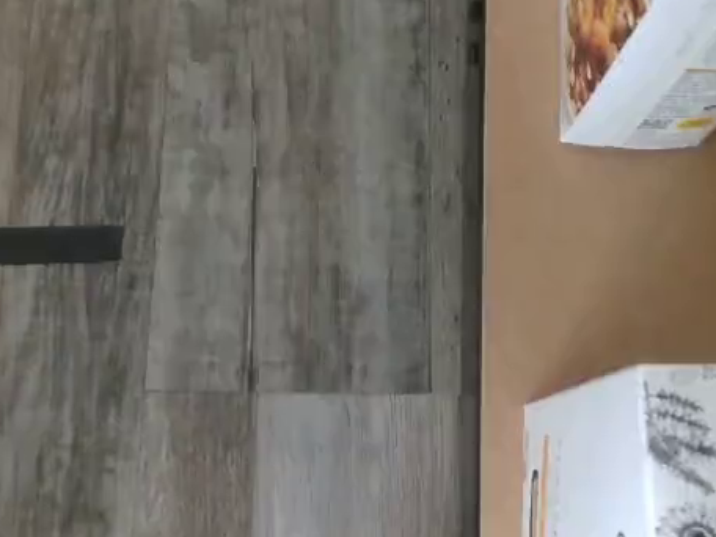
Input: is the white box at pixel (710, 489) nearer to camera compared to pixel (537, 388)
Output: Yep
Input: Kindly provide the distance between the white box at pixel (710, 489) and the bottom shelf at pixel (616, 261). (Unit: cm)
Output: 20.3 cm
Input: Please compute the straight-line distance between pixel (40, 452) and pixel (594, 387). (Unit: cm)
Output: 29.6 cm
Input: is pixel (630, 164) closer than 70 cm to the camera
Output: Yep
Input: What's the additional depth of pixel (286, 135) compared with pixel (558, 385) (cm)?
Output: 9.9 cm
Input: How long would a straight line from pixel (537, 388) to pixel (558, 385) be (cm)?
Output: 0.8 cm
Input: How do the bottom shelf at pixel (616, 261) and pixel (594, 387) compare, which is closer to the camera?
Output: Pixel (594, 387)
